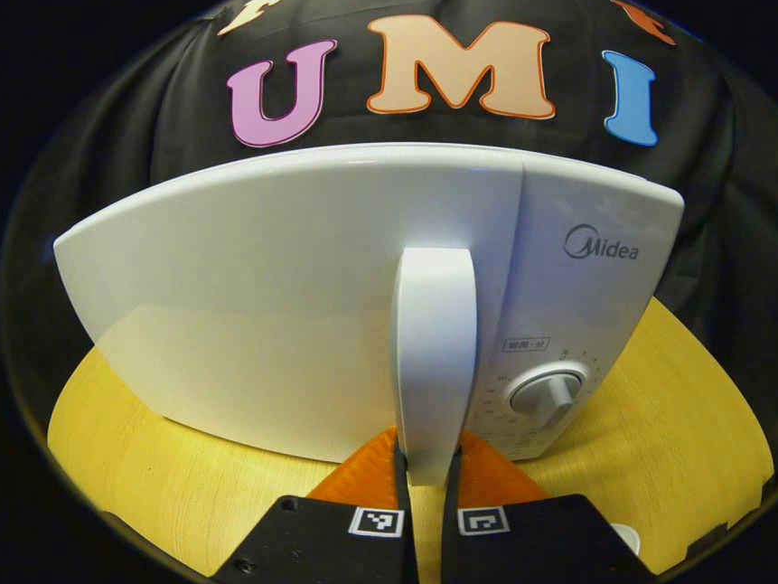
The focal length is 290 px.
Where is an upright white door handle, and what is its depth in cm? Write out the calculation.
Location: (435, 339)
Endpoints: (395, 367), (474, 365)
Size in pixels = √((474 - 395)² + (367 - 365)²) = 79 px
Actual size ≈ 2.1 cm
Depth = focal length · actual size / size in pixels = 290 · 2.1 / 79 = 7.7 cm
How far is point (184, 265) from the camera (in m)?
0.083
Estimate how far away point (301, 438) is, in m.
0.163
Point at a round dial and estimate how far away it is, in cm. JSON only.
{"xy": [546, 395], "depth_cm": 12.1}
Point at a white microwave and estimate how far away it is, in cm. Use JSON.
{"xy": [284, 294], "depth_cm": 9.2}
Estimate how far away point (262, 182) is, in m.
0.067
